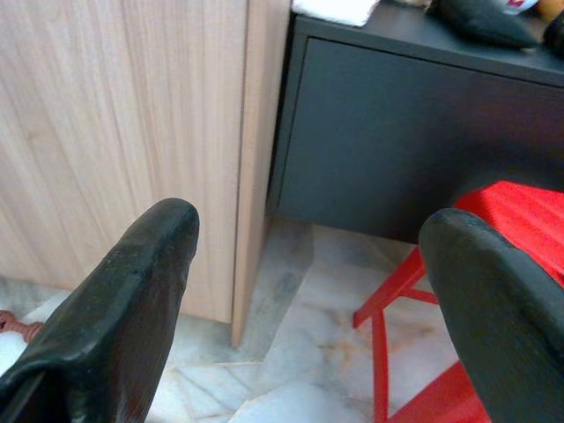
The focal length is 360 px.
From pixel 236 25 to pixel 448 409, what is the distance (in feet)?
1.428

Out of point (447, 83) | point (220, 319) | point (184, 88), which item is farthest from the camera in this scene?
point (220, 319)

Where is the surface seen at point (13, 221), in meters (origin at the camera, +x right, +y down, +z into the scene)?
(-0.404, 0.019, 0.515)

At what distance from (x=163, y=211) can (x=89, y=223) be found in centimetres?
46.9

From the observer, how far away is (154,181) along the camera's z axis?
41.6 centimetres

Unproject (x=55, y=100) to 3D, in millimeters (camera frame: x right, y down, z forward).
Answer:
(-239, -110, 359)

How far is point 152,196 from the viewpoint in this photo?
43.6 centimetres

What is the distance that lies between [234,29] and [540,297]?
290mm

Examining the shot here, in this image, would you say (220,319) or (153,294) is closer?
(153,294)

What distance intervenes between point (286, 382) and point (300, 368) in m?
0.038

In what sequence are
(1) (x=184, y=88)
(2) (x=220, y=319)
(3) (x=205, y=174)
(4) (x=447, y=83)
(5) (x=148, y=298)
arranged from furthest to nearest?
(2) (x=220, y=319) → (4) (x=447, y=83) → (3) (x=205, y=174) → (1) (x=184, y=88) → (5) (x=148, y=298)

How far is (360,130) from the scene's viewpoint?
52.0 centimetres

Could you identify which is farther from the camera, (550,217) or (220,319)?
(220,319)

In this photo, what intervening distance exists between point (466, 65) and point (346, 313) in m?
0.549

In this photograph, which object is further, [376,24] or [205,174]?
[376,24]

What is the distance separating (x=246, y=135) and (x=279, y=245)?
1.866 ft

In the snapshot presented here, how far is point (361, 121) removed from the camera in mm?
510

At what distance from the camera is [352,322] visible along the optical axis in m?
0.782

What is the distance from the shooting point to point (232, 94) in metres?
0.326

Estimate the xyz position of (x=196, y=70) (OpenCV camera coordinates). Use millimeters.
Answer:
(-83, -122, 316)

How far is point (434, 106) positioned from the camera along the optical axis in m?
0.479

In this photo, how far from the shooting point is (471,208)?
0.453 metres

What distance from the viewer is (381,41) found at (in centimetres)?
43.7
